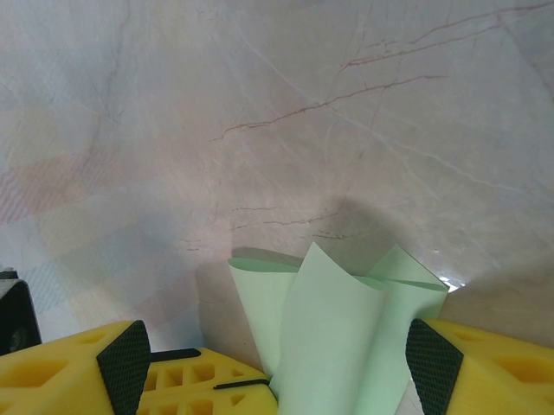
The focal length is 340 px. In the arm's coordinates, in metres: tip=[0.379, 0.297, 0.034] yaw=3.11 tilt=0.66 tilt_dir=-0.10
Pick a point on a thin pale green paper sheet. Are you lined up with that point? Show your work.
Thin pale green paper sheet: at (343, 323)
Spot straight below the gripper: (314, 301)
Error right in the image ≈ 0.010 m
Error up in the image ≈ -0.003 m
Image right, in the arm's axes = (cos(yaw), sin(yaw)) = (cos(3.11), sin(3.11)) = (-1.000, 0.032)
Image up, in the arm's axes = (-sin(yaw), cos(yaw)) = (-0.032, -1.000)
Move = error right × image right + error up × image up = 0.010 × (-1.000, 0.032) + (-0.003) × (-0.032, -1.000) = (-0.010, 0.003) m
Goal = tip + move = (0.379, 0.297) + (-0.010, 0.003) = (0.369, 0.300) m
Length of the move = √((-0.010)² + 0.003²) = 0.010 m
Lined up (within 0.02 m)? 0.010 < 0.02, so yes
